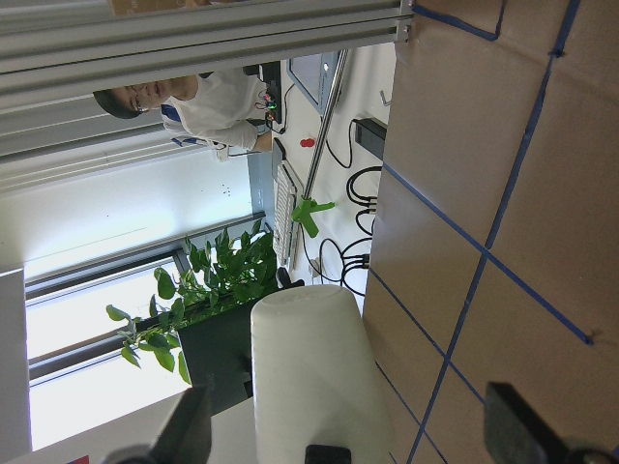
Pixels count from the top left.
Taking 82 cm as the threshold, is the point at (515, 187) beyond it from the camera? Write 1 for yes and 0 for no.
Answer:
0
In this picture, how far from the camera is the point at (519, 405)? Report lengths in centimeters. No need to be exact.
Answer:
about 13 cm
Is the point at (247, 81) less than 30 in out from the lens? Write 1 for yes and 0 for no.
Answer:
0
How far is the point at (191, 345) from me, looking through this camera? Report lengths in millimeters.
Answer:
about 1036 mm
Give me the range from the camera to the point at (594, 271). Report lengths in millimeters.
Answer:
about 449 mm
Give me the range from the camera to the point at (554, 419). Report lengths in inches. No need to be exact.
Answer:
about 22 in
